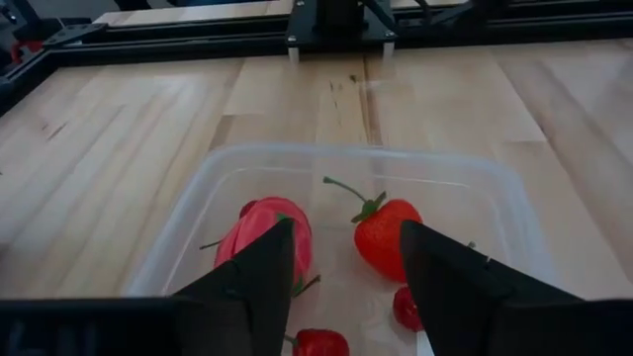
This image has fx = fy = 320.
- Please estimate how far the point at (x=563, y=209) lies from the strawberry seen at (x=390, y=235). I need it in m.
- 0.129 metres
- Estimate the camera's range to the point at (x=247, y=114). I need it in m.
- 0.306 metres
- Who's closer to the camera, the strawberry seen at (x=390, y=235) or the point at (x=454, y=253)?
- the point at (x=454, y=253)
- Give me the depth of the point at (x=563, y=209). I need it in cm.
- 20.8 centimetres
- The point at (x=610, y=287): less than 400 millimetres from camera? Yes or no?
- yes
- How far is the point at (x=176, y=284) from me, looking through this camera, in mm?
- 192 millimetres
